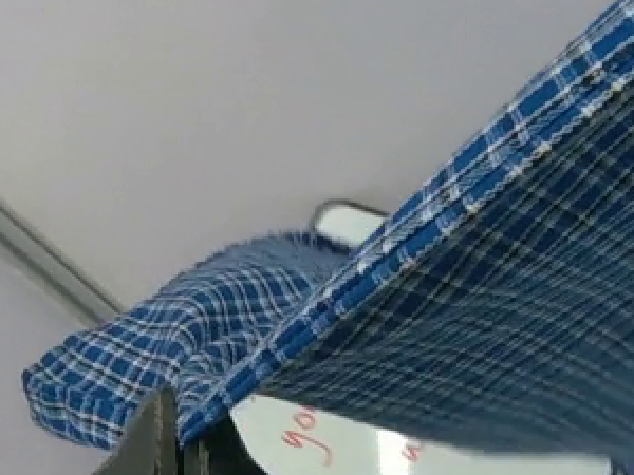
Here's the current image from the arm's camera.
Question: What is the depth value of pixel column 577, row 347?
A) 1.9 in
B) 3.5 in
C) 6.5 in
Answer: C

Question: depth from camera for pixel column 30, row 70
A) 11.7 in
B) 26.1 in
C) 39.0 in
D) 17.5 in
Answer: B

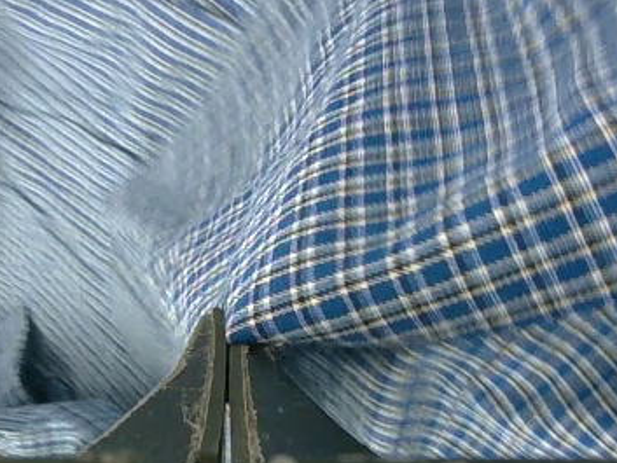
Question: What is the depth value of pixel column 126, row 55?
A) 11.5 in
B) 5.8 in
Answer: A

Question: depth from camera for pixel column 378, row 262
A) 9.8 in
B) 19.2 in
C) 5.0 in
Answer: C

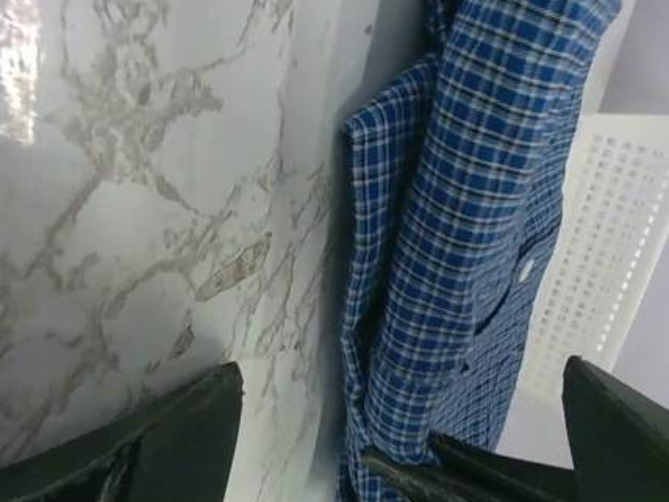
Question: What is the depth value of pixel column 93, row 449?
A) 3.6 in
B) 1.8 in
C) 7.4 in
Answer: A

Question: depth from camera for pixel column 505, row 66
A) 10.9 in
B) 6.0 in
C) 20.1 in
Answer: B

